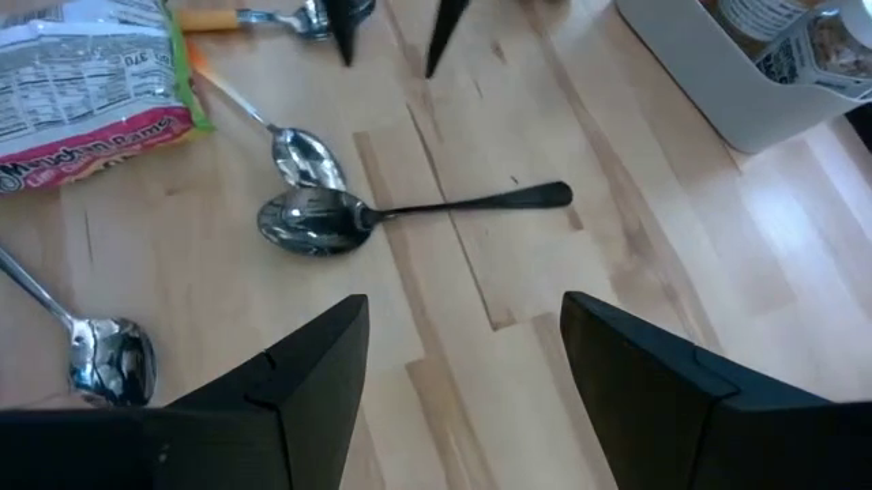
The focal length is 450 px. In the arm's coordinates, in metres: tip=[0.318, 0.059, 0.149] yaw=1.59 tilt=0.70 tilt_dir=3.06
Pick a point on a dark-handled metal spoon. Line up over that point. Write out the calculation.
Dark-handled metal spoon: pixel (316, 219)
Where the gripper would land: (430, 364)
Gap right in the image ≈ -0.068 m
Gap up in the image ≈ 0.077 m
Image right, in the arm's axes = (cos(yaw), sin(yaw)) = (cos(1.59), sin(1.59)) = (-0.019, 1.000)
Image up, in the arm's axes = (-sin(yaw), cos(yaw)) = (-1.000, -0.019)
Move = gap right * image right + gap up * image up = -0.068 * (-0.019, 1.000) + 0.077 * (-1.000, -0.019) = (-0.076, -0.069) m
Target = tip + move = (0.318, 0.059) + (-0.076, -0.069) = (0.242, -0.010) m
Distance to move = sqrt((-0.076)^2 + (-0.069)^2) = 0.103 m
Lined up to begin with (within 0.02 m)? 0.103 >= 0.02, so no
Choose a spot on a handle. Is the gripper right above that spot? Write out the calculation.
Handle: pixel (68, 321)
Where the gripper would land: (430, 364)
Gap right in the image ≈ -0.197 m
Gap up in the image ≈ 0.020 m
Image right, in the arm's axes = (cos(yaw), sin(yaw)) = (cos(1.59), sin(1.59)) = (-0.019, 1.000)
Image up, in the arm's axes = (-sin(yaw), cos(yaw)) = (-1.000, -0.019)
Move = gap right * image right + gap up * image up = -0.197 * (-0.019, 1.000) + 0.020 * (-1.000, -0.019) = (-0.016, -0.197) m
Target = tip + move = (0.318, 0.059) + (-0.016, -0.197) = (0.302, -0.138) m
Distance to move = sqrt((-0.016)^2 + (-0.197)^2) = 0.198 m
Lined up (within 0.02 m)? 0.198 >= 0.02, so no
